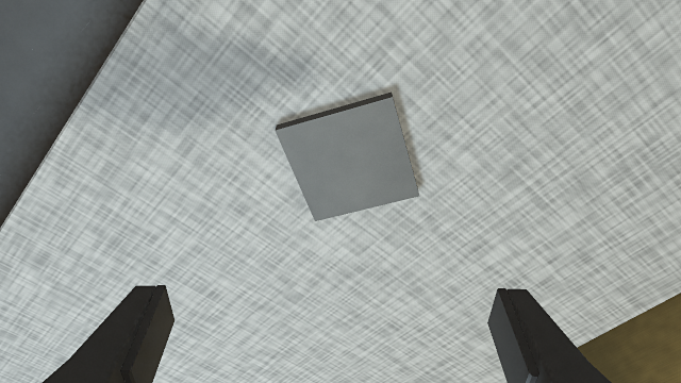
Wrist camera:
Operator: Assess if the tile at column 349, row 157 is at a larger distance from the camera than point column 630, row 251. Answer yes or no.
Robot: no
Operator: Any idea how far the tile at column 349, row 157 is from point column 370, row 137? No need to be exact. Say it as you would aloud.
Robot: twenty-five millimetres
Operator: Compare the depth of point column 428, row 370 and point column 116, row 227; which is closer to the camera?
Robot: point column 116, row 227
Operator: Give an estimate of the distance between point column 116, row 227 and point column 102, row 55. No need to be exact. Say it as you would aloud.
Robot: eight hundred ninety-eight millimetres
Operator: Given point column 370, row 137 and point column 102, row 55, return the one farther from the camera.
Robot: point column 102, row 55
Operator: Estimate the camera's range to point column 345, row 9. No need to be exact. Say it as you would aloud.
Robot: three hundred thirty-seven millimetres
